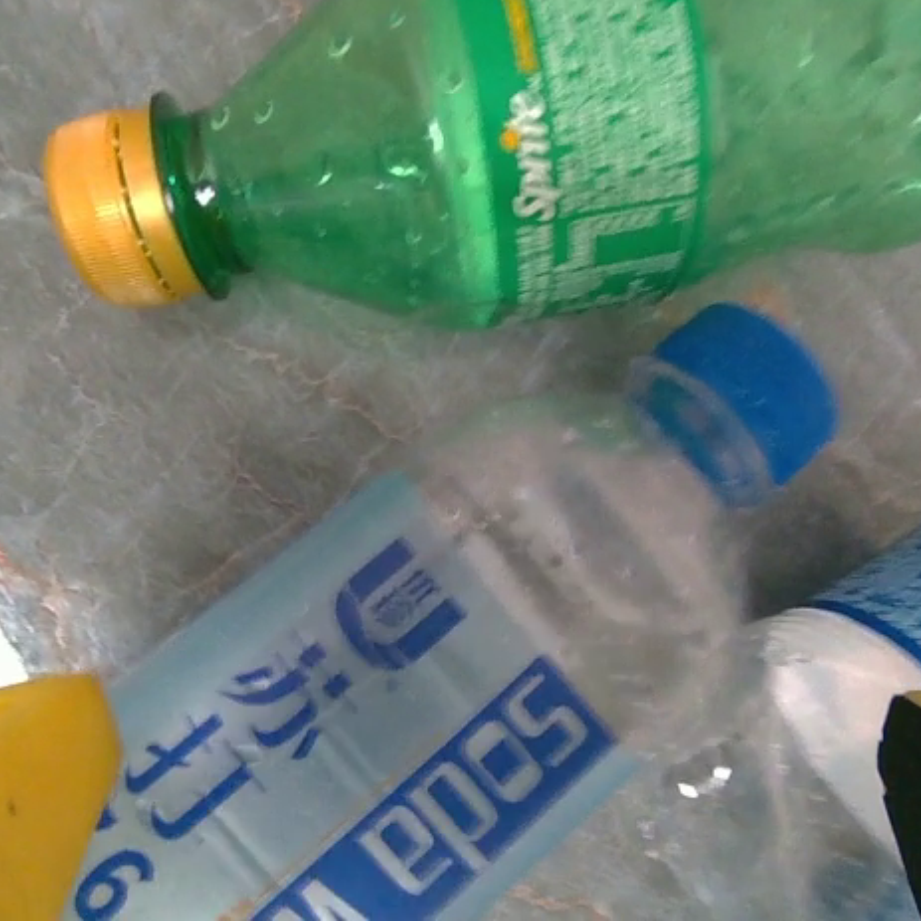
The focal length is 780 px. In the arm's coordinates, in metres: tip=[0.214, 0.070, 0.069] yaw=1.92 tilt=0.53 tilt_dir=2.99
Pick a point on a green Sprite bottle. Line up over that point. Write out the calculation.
Green Sprite bottle: at (613, 146)
Where the gripper would land: (410, 626)
Gap right in the image ≈ 0.018 m
Gap up in the image ≈ 0.074 m
Image right, in the arm's axes = (cos(yaw), sin(yaw)) = (cos(1.92), sin(1.92)) = (-0.342, 0.940)
Image up, in the arm's axes = (-sin(yaw), cos(yaw)) = (-0.940, -0.342)
Move = gap right × image right + gap up × image up = 0.018 × (-0.342, 0.940) + 0.074 × (-0.940, -0.342) = (-0.076, -0.008) m
Target = tip + move = (0.214, 0.070) + (-0.076, -0.008) = (0.138, 0.062) m
Length of the move = √((-0.076)² + (-0.008)²) = 0.076 m
Lined up to begin with (within 0.02 m)? 0.076 ≥ 0.02, so no
